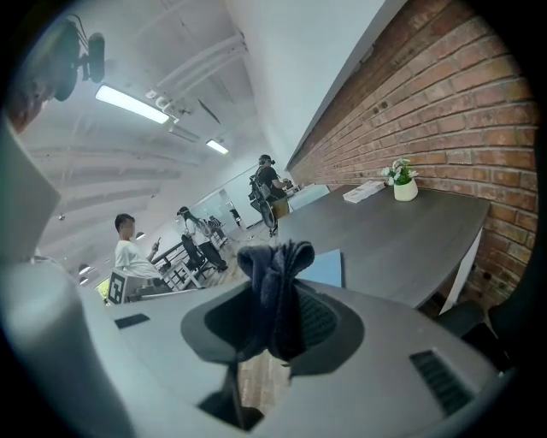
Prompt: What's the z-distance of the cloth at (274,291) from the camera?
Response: About 3.5 in

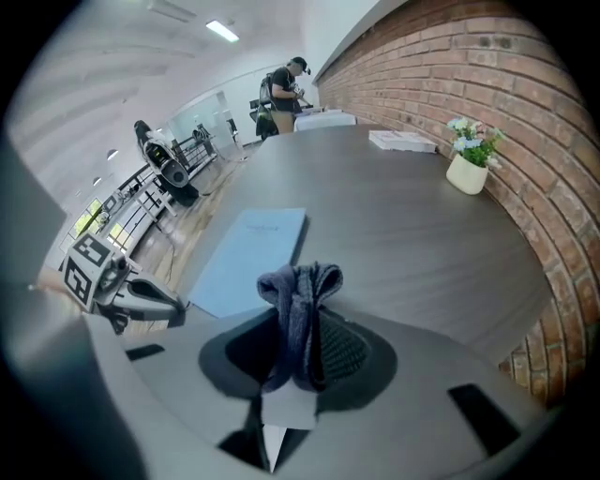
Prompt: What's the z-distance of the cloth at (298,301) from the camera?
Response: About 3.7 in

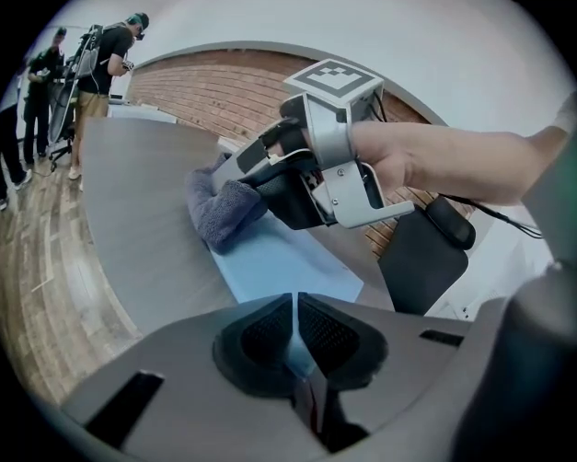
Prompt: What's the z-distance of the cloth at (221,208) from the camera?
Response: About 4.9 in

